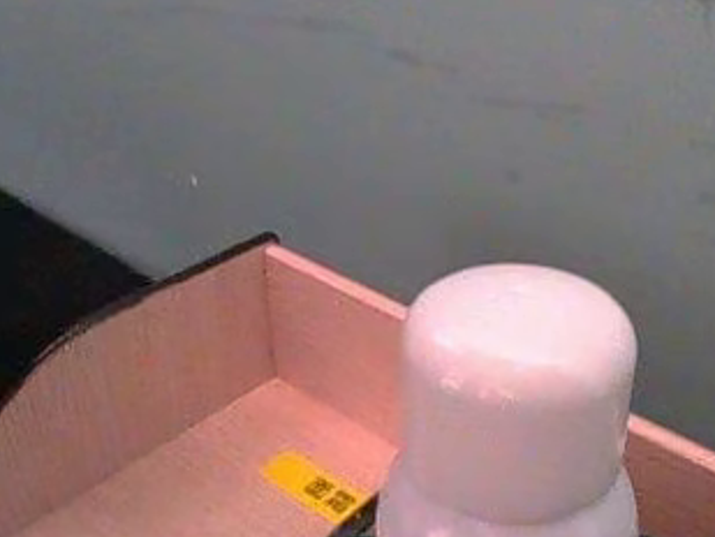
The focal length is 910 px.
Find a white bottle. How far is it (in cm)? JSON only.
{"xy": [505, 521], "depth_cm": 12.5}
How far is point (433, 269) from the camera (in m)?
0.387
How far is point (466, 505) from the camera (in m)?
0.126
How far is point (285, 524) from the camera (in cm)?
27.1
